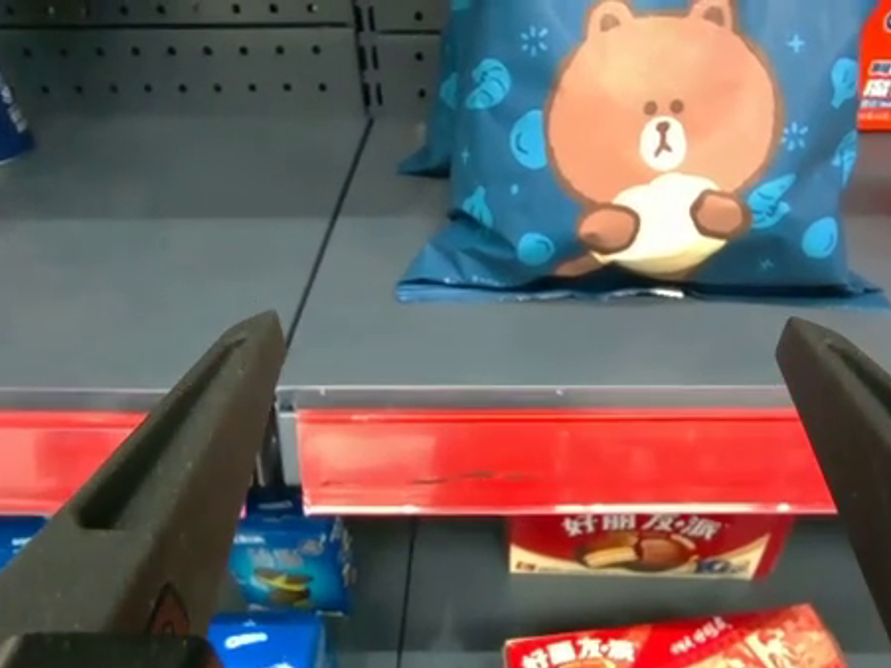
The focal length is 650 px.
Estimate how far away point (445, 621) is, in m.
0.601
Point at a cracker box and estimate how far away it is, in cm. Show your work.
Pixel: (656, 544)
Opposite edges: (510, 546), (783, 546)
Size in pixels = 783 - 510 = 273 px
Real size: about 25.8 cm
Distance = focal length * real size / size in pixels = 650 * 25.8 / 273 = 61.4 cm
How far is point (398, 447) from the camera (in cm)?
24.5
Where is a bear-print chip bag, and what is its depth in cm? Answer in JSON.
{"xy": [427, 165], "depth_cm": 38.0}
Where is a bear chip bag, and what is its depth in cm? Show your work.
Pixel: (656, 137)
Opposite edges: (455, 152), (856, 152)
Size in pixels = 856 - 455 = 401 px
Real size: about 15.8 cm
Distance = focal length * real size / size in pixels = 650 * 15.8 / 401 = 25.6 cm
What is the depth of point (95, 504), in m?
0.078
